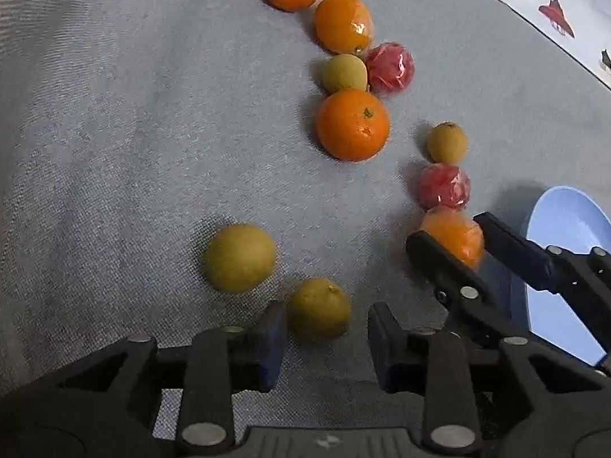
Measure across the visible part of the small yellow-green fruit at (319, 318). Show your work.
True span ≈ 2.6 cm
Opposite edges: (318, 278), (320, 341)
Span in pixels = √((320 − 318)² + (341 − 278)²) = 63 px
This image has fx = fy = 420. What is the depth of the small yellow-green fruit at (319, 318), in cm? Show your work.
Depth = focal length × true span ÷ span in pixels = 420 × 2.6 ÷ 63 = 17.3 cm
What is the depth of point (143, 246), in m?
0.160
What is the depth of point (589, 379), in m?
0.071
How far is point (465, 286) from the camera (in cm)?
17.1
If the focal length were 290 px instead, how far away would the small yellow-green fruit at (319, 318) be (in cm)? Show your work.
Depth = focal length × true span ÷ span in pixels = 290 × 2.6 ÷ 63 = 12.0 cm
